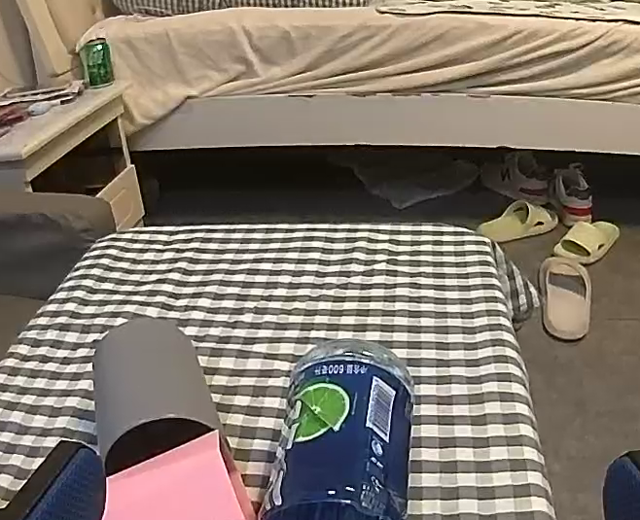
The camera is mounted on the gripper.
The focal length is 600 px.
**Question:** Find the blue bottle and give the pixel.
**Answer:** <347, 458>

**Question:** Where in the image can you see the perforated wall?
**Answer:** no perforated wall in view

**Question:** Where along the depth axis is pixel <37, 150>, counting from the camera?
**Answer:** about 1.13 metres

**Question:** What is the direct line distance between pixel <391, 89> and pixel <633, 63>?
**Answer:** about 0.62 metres

